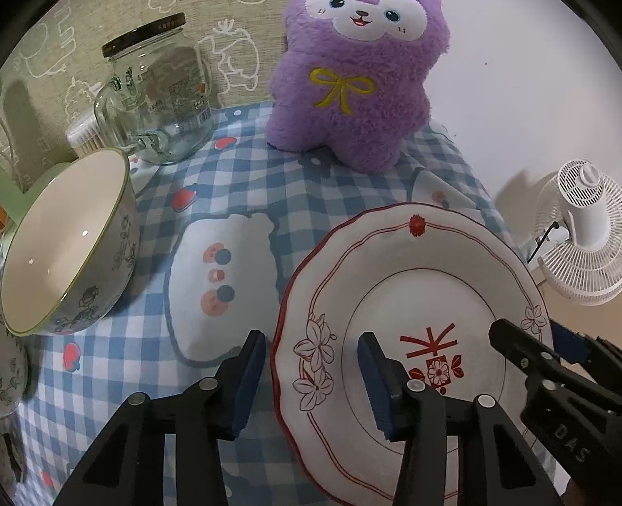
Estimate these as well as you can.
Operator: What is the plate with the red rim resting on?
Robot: A blue and white checkered tablecloth
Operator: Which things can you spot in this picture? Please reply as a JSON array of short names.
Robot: ["plush toy", "glass jar with lid", "bowl", "plate", "fan", "checkered tablecloth", "black gripper jaws"]
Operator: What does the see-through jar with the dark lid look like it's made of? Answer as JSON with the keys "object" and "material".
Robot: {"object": "jar", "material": "glass"}
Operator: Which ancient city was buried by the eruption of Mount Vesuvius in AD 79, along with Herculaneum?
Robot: Pompeii
Operator: What's the range from the camera to the purple plush toy at (356, 83)?
Robot: 14 cm
